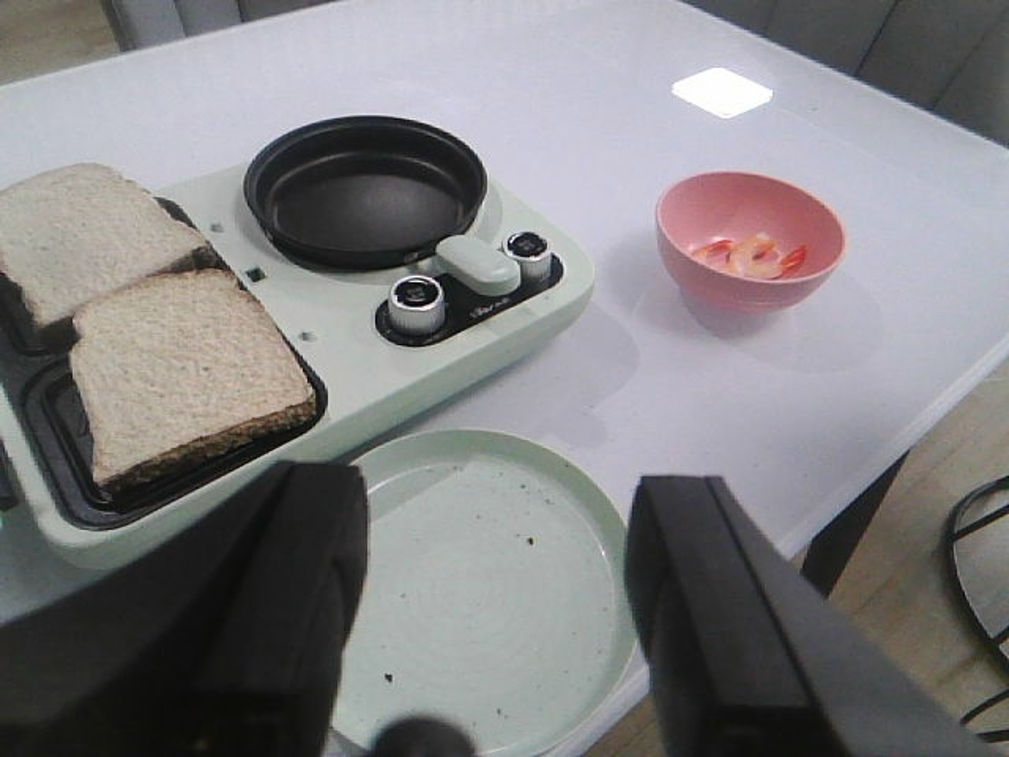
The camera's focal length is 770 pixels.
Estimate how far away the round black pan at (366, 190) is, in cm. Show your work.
Real span ≈ 16.3 cm
Opposite edges: (243, 193), (486, 193)
Apparent span = 486 - 243 = 243 px
Depth = focal length · real span / apparent span = 770 · 16.3 / 243 = 51.7 cm
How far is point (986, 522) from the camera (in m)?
1.377
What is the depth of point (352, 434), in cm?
43.0
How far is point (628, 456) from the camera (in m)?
0.480
